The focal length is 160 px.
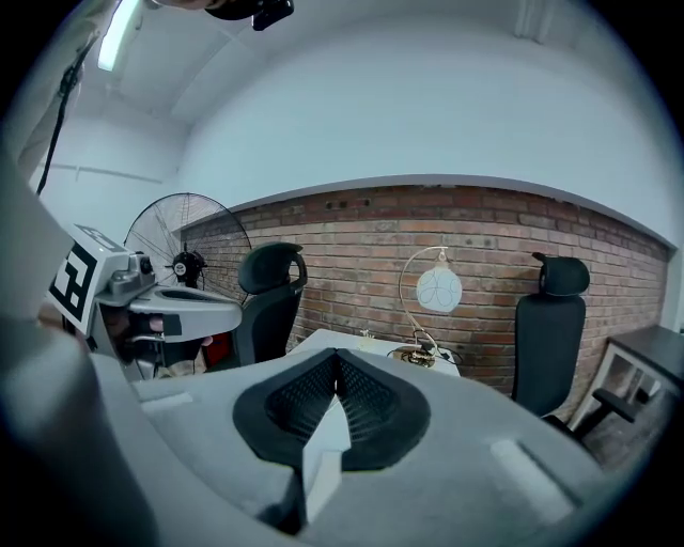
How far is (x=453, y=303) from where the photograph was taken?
38.2cm

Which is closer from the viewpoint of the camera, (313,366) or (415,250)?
(313,366)

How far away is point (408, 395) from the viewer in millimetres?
51

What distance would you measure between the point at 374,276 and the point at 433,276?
0.331 meters

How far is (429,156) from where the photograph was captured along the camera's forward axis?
474mm

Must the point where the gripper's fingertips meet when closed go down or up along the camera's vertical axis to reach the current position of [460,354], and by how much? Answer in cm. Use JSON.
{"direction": "down", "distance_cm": 32.3}

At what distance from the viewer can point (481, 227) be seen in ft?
1.739

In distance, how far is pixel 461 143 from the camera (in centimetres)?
41.9

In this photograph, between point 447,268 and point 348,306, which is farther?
point 348,306

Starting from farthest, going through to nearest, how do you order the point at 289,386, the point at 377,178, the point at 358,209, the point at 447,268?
1. the point at 358,209
2. the point at 377,178
3. the point at 447,268
4. the point at 289,386

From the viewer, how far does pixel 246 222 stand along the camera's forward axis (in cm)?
105.2

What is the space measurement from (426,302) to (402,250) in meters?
0.313

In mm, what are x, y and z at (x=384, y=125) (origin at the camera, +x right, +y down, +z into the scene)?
(182, -600, 520)

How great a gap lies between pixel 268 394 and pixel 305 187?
776 mm

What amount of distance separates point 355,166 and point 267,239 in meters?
0.686

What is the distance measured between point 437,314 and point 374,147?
2.429 feet

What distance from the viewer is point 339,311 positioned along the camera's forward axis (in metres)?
0.800

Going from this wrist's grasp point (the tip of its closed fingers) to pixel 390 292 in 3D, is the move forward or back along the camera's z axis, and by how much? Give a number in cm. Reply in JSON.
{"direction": "forward", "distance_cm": 59.2}

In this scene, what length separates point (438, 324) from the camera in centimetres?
62.1

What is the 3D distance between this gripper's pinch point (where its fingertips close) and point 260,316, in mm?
355

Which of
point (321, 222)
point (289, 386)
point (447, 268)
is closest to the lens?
point (289, 386)

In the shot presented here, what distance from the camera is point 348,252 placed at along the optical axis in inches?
30.12

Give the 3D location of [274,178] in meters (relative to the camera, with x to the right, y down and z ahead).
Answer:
(-0.348, -0.486, 0.752)

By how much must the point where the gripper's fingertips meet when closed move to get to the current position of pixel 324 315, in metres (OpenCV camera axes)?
(-0.076, 0.184, 0.728)

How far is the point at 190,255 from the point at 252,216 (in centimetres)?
48.8

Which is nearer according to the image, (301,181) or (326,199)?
(301,181)

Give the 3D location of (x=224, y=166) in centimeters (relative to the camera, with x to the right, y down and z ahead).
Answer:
(-87.9, -80.2, 95.0)
